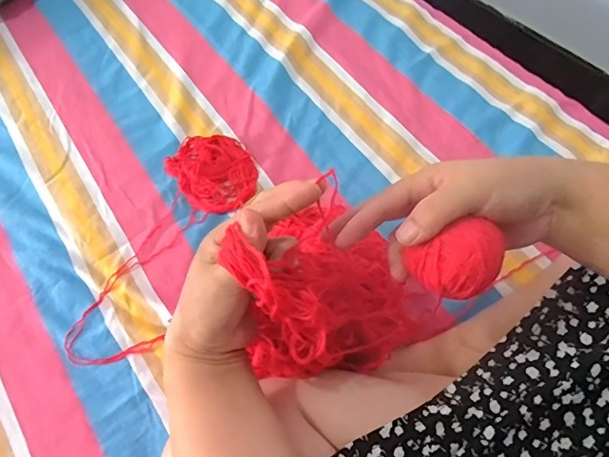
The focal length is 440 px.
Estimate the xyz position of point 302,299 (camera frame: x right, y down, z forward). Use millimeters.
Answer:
(-1, 47, 288)

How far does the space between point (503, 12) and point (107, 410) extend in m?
1.429

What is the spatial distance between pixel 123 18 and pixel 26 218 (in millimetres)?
427

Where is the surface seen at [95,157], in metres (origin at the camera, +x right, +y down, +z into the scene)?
(-0.304, -0.102, 0.634)

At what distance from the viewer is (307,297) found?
287 millimetres

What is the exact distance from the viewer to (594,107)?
1235 millimetres

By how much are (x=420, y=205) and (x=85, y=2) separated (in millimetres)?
853

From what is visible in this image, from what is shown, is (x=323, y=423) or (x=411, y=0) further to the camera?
(x=411, y=0)

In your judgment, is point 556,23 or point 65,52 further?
point 556,23

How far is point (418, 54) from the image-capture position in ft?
2.318

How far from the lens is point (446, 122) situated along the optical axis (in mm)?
639

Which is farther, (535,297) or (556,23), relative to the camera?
(556,23)

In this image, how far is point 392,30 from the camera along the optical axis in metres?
0.733

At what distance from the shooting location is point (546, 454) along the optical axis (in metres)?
0.342

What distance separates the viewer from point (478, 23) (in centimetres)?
137.7

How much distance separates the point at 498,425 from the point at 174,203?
456 mm

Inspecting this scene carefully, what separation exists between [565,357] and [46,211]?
0.637m

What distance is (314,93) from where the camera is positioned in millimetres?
680

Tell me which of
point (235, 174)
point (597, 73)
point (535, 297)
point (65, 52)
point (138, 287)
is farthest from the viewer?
point (597, 73)

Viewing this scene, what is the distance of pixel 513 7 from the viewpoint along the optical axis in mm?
1266

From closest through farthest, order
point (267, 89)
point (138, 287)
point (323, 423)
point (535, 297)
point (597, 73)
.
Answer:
point (323, 423)
point (535, 297)
point (138, 287)
point (267, 89)
point (597, 73)

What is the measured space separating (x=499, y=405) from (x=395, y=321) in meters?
0.109

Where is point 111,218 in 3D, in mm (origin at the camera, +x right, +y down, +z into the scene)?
(-259, -13, 585)
